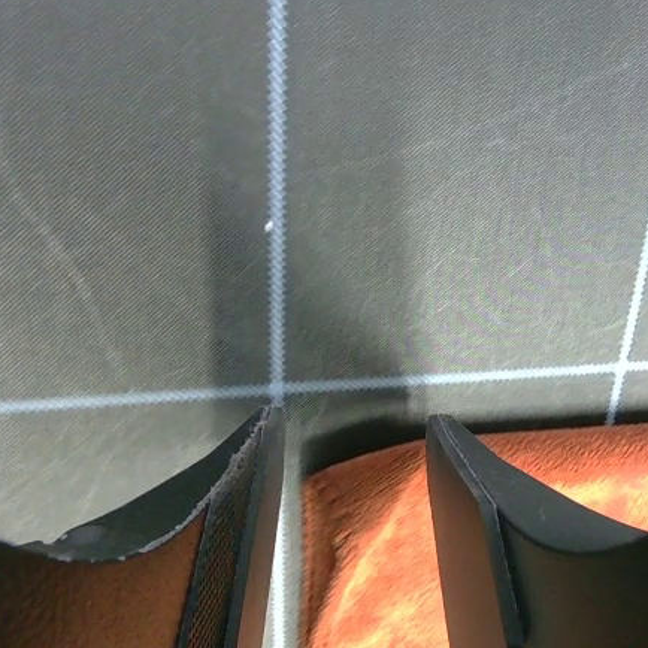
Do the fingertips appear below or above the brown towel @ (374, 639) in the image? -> In the image, the fingertips are above the brown towel @ (374, 639).
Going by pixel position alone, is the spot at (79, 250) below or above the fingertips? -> In the picture, the spot at (79, 250) is above the fingertips.
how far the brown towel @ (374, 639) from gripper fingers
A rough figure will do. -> The separation between the fingertips and the brown towel @ (374, 639) measures 8 cm.
